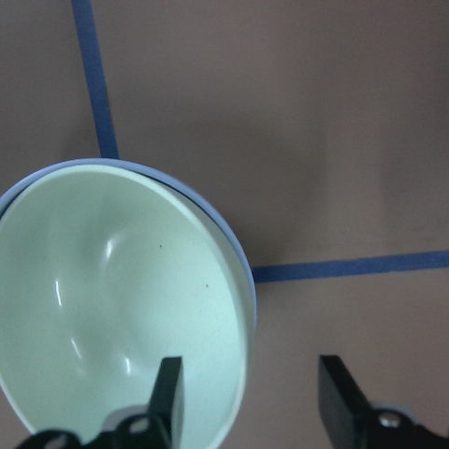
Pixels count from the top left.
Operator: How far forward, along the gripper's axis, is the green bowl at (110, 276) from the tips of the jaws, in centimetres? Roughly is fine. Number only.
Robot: 8
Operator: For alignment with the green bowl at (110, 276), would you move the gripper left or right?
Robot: left
